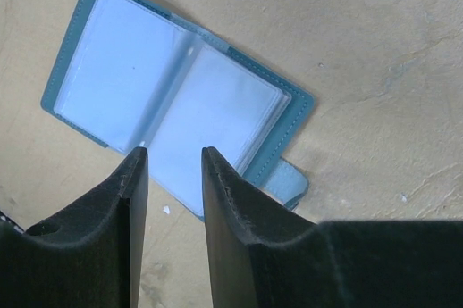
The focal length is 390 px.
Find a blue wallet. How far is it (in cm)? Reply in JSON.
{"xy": [155, 87], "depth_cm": 24.4}
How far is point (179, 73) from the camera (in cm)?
23.7
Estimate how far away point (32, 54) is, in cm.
31.2
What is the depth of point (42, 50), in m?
0.306
